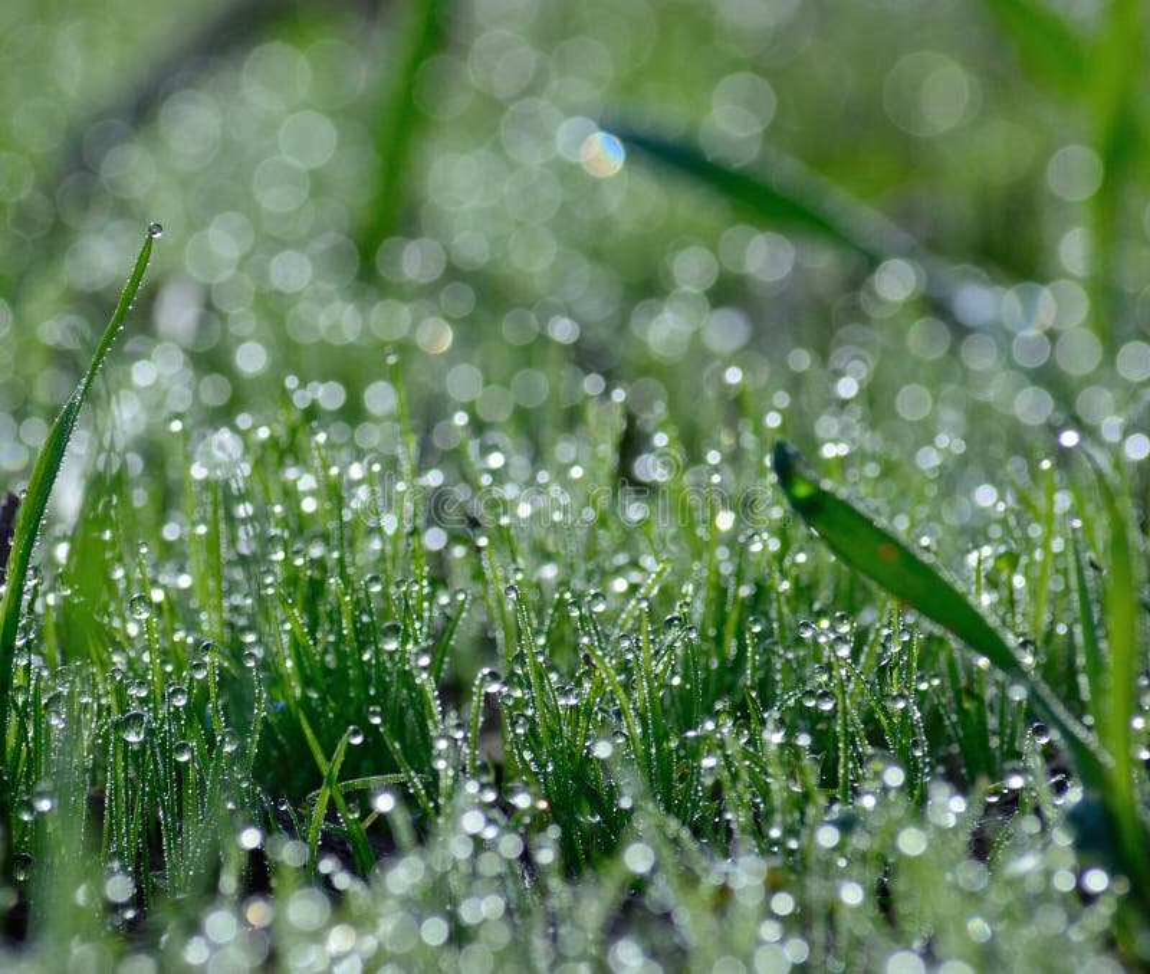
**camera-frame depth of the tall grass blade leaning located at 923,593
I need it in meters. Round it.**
That's 0.17 meters.

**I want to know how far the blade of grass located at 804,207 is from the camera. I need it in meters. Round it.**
That's 0.26 meters.

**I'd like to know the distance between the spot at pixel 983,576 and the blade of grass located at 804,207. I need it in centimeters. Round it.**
My estimate is 9 centimeters.

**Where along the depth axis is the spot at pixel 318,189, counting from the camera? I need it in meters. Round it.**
Around 0.35 meters.

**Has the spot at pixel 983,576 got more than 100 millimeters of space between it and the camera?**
Yes.

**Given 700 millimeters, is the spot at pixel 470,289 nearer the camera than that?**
Yes.

